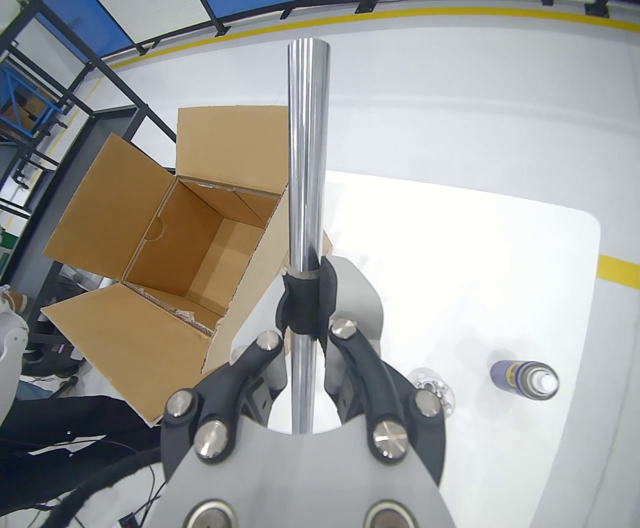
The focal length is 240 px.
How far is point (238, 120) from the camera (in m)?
0.371
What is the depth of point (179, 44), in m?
2.415
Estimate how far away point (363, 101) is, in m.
1.414
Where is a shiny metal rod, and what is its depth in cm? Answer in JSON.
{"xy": [306, 150], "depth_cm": 9.7}
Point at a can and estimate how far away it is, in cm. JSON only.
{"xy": [525, 380], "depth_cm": 25.3}
